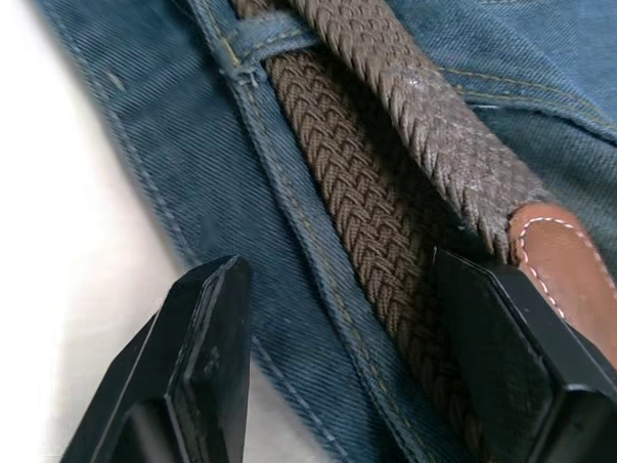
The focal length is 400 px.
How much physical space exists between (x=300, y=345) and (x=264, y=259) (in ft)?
0.07

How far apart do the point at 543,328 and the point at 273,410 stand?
2.29 inches

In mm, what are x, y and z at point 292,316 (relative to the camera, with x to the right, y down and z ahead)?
(-4, 20, 95)

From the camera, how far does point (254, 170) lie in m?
0.11

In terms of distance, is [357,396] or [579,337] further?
[357,396]

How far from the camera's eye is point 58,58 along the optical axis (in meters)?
0.13

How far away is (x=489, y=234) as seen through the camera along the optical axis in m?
0.09

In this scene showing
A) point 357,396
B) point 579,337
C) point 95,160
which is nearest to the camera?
point 579,337

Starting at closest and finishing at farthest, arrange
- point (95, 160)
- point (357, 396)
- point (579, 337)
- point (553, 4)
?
point (579, 337), point (357, 396), point (95, 160), point (553, 4)

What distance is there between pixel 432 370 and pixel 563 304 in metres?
0.03

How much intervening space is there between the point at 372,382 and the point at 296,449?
22 millimetres

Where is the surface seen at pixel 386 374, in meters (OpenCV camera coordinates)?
(0.018, 0.033, 0.093)

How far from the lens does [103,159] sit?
0.379ft

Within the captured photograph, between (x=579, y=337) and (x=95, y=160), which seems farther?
(x=95, y=160)

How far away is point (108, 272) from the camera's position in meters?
0.10

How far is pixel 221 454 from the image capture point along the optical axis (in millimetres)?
66

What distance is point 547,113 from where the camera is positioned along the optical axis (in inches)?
4.00

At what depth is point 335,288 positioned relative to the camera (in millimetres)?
93

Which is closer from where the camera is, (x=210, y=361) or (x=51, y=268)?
(x=210, y=361)

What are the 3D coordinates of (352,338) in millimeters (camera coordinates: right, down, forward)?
(10, 25, 95)

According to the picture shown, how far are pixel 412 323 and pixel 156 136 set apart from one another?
0.267ft

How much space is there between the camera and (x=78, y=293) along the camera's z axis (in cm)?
10.3

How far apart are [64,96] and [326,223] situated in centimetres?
9.1
